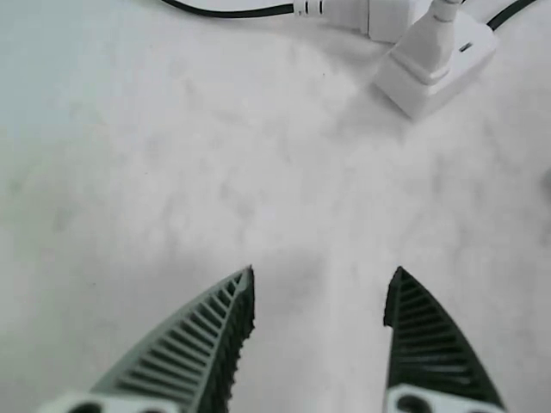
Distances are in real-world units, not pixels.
distance from pixel (x=256, y=124) to pixel (x=390, y=233) is roughly 8.0 cm
The scene depth at pixel (x=155, y=391) is 8.0 cm.
The direct distance between pixel (x=155, y=391) and pixel (x=405, y=355) works out to 5.5 cm.
The picture puts pixel (x=123, y=148) at a depth of 18.8 cm.
Looking at pixel (x=464, y=138) and pixel (x=405, y=355), what sits nearer the lens is pixel (x=405, y=355).
Measured point to point, pixel (x=464, y=138) and pixel (x=164, y=263) are 14.3 cm apart.
